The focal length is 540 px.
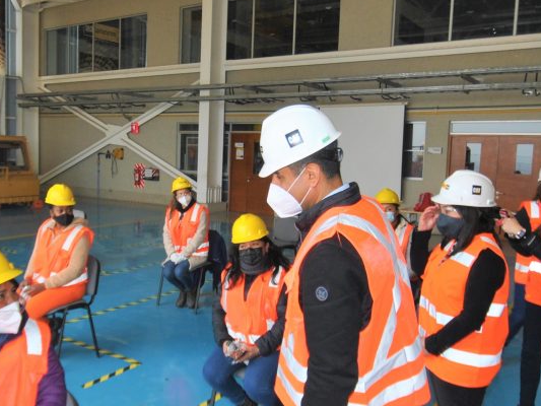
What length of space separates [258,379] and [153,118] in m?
15.0

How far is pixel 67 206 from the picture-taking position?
190 inches

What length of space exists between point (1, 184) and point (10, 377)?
14.0 meters

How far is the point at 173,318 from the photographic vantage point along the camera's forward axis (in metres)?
6.04

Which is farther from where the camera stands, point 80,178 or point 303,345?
point 80,178

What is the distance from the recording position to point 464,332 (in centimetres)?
244

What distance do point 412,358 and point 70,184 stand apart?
19.2 metres

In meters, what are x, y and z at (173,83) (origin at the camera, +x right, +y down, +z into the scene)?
(-3.04, -3.68, 16.85)

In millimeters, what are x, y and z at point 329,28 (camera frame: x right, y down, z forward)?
(1509, -4501, 14425)

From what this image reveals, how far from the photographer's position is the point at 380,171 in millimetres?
13521

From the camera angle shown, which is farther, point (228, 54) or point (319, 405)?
point (228, 54)

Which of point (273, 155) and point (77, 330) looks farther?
point (77, 330)

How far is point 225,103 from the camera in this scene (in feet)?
52.6

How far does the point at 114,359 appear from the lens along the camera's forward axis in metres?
4.67

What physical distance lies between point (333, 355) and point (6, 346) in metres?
1.29

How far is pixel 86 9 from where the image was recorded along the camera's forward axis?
18.5 m

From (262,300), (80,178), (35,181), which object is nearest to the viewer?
(262,300)

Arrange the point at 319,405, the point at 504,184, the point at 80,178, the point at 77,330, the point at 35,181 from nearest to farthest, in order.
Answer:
the point at 319,405 → the point at 77,330 → the point at 504,184 → the point at 35,181 → the point at 80,178

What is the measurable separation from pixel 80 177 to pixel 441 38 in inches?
497

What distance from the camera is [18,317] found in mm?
2032

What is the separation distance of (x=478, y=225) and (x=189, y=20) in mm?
15665

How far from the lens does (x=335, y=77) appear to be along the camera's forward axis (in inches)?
513

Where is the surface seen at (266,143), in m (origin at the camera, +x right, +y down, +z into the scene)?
(-0.02, -0.19, 1.80)
